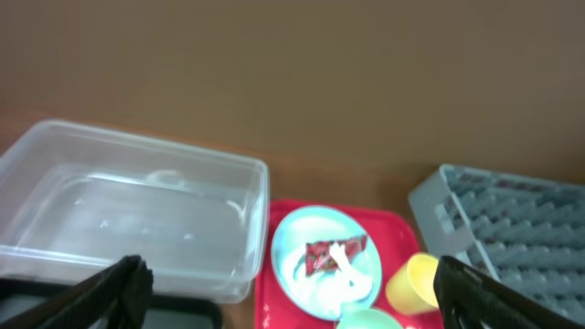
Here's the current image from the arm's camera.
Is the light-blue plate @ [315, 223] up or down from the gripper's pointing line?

down

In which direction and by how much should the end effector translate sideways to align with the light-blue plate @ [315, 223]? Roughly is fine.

right by 4 cm

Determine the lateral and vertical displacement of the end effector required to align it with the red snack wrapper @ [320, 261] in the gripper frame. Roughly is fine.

right by 4 cm / down by 25 cm

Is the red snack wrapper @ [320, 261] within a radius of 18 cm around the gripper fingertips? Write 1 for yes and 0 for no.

0

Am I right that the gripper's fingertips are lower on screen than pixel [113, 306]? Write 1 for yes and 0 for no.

0

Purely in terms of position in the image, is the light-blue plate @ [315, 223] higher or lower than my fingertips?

higher

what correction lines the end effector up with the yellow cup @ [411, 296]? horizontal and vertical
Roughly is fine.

right by 17 cm / down by 28 cm

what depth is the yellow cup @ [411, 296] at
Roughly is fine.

41 cm

